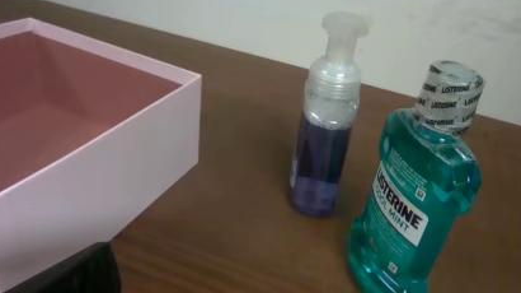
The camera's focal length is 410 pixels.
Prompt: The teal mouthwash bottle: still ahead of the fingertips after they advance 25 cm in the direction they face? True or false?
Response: False

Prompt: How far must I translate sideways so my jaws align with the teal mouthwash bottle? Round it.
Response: 6 cm right

